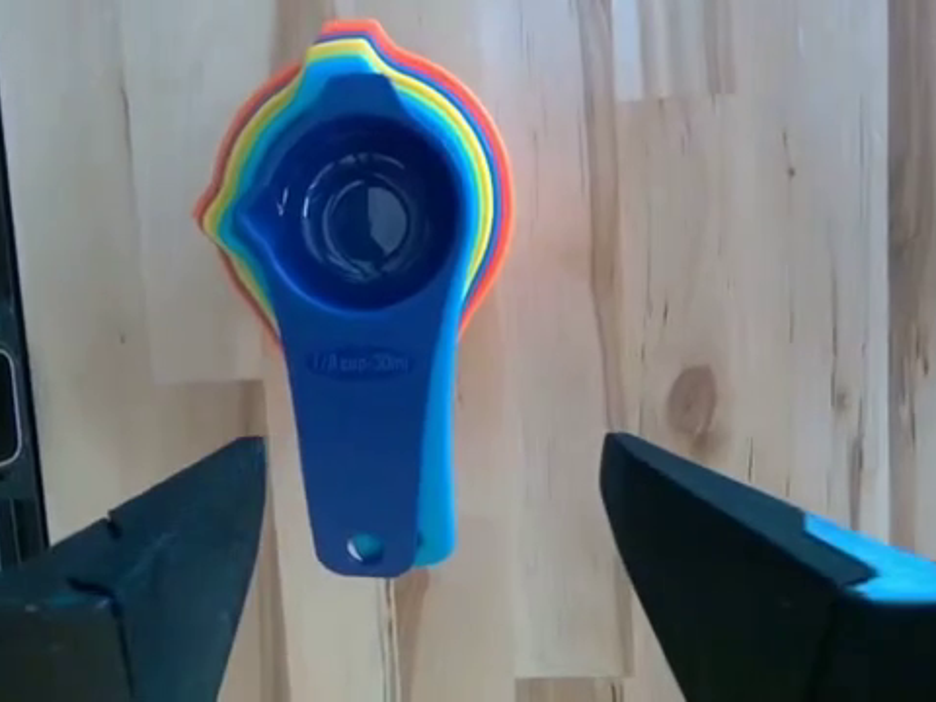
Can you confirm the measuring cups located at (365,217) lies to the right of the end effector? no
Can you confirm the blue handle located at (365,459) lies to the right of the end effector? no
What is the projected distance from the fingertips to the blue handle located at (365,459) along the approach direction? 0.053 m
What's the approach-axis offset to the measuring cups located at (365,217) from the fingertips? 0.078 m
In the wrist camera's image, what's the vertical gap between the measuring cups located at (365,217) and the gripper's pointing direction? up 0.030 m
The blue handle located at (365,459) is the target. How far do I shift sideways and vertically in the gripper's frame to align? left 0.015 m and down 0.031 m
